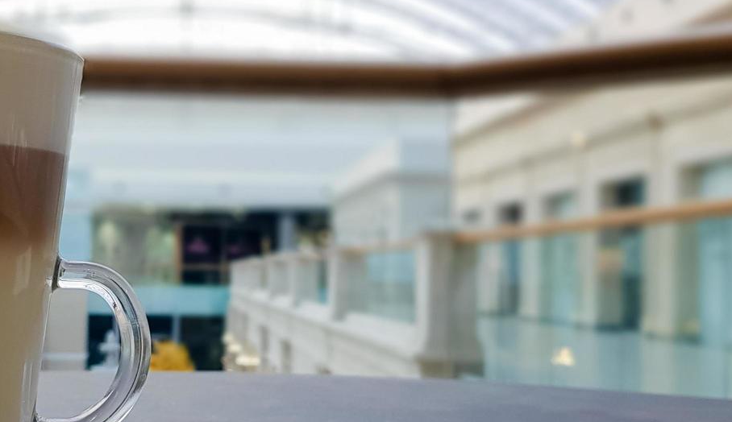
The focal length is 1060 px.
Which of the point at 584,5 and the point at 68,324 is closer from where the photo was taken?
the point at 68,324

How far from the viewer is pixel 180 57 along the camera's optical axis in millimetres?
2013

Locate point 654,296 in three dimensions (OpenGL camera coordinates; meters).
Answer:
(0.96, -0.29, -3.64)

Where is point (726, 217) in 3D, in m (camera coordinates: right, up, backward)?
(1.10, -0.02, -3.37)

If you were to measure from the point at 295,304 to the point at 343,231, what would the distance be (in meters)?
0.32

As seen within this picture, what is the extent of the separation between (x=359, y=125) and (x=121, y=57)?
0.88m

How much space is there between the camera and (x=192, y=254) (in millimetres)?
3308

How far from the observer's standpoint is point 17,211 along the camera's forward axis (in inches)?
15.0

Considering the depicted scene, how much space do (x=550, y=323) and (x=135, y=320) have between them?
3.37m

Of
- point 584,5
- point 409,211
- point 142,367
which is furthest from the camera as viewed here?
point 584,5

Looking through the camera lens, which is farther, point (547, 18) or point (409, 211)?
point (547, 18)

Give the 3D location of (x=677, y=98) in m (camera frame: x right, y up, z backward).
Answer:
(2.02, 0.72, -7.16)

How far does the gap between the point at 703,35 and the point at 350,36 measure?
21.2 m

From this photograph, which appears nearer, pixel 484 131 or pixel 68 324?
pixel 68 324

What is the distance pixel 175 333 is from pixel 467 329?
1174 mm

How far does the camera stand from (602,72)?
217cm

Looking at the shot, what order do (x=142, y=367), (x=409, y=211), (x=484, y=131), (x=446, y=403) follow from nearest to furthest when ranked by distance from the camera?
1. (x=142, y=367)
2. (x=446, y=403)
3. (x=409, y=211)
4. (x=484, y=131)

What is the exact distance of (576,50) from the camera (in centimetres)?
216

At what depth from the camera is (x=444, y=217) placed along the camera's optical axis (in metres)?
3.46

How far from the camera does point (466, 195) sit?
4178 millimetres

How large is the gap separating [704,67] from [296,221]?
6.31ft

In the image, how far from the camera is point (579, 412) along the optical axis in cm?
74

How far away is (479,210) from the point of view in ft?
20.5
